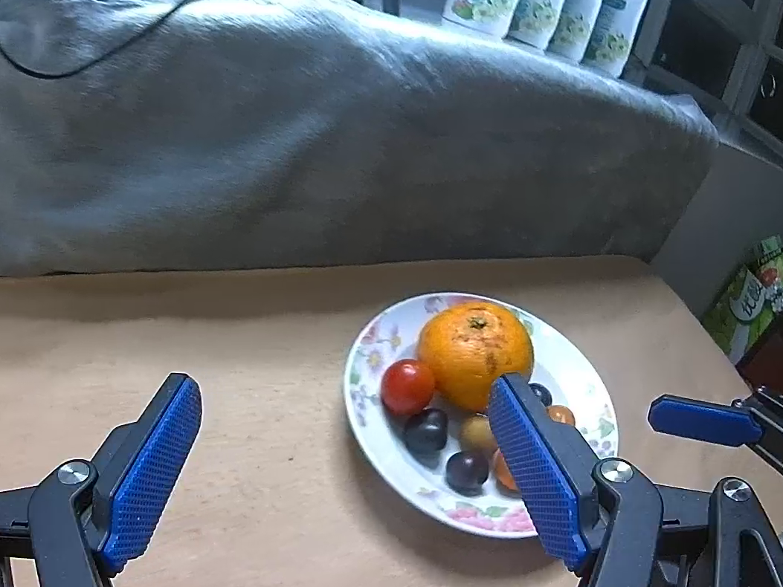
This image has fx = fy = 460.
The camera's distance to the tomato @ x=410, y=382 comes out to 0.24 m.
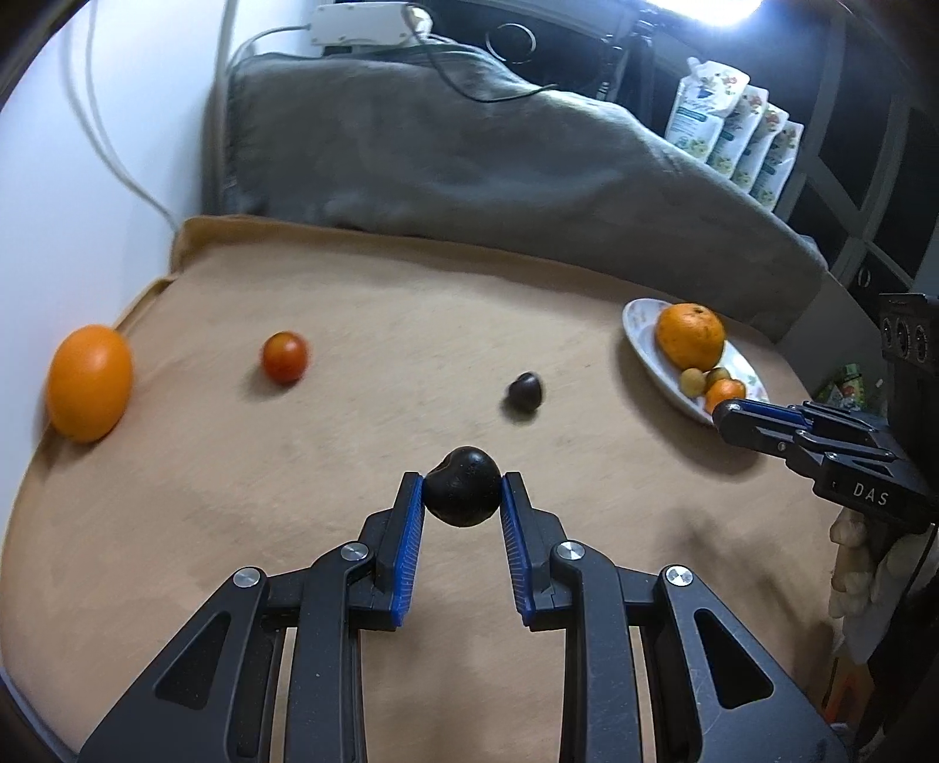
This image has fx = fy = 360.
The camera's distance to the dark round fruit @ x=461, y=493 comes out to 0.11 m.
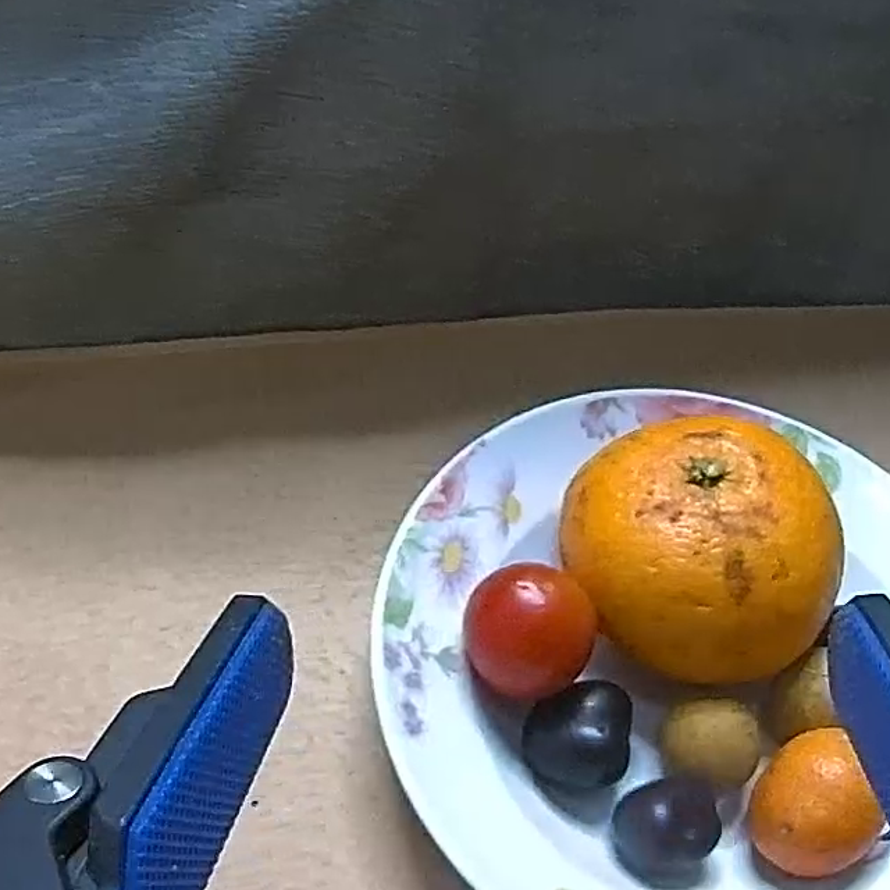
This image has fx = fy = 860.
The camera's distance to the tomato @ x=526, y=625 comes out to 0.18 m.
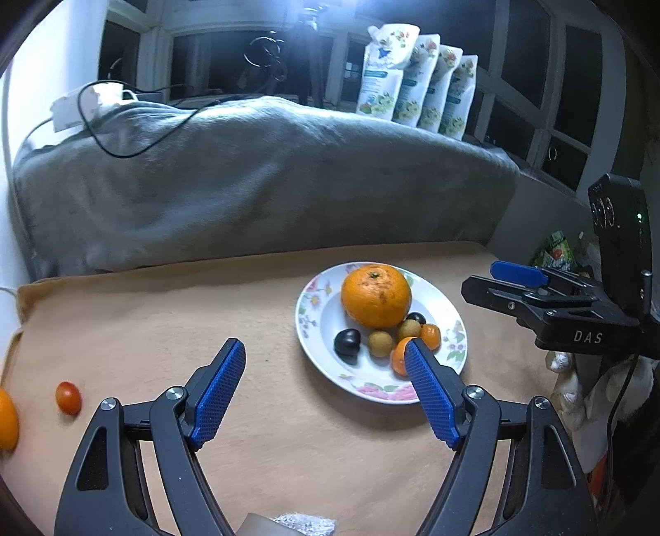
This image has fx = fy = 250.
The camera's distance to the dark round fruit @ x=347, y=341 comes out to 0.23 m.
